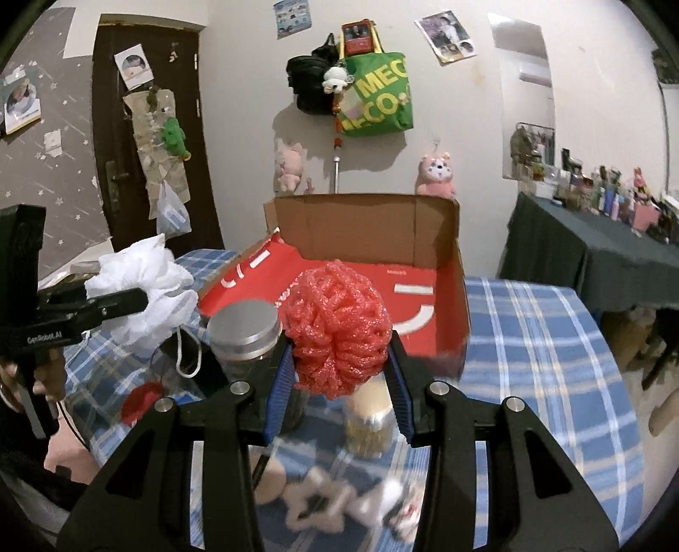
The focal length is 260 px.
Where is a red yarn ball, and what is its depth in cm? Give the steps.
Pixel: (338, 322)
Edges: (290, 338), (389, 318)
Span in pixels = √((389 - 290)² + (338 - 318)²) = 101 px
Actual span ≈ 3.9 cm
Depth = focal length · actual span / span in pixels = 260 · 3.9 / 101 = 10.0 cm
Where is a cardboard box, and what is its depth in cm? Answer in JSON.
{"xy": [399, 240], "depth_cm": 47.1}
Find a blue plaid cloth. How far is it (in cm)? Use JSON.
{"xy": [536, 344], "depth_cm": 26.9}
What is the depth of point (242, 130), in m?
1.347
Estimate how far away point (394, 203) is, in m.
0.443
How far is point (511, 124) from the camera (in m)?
0.873
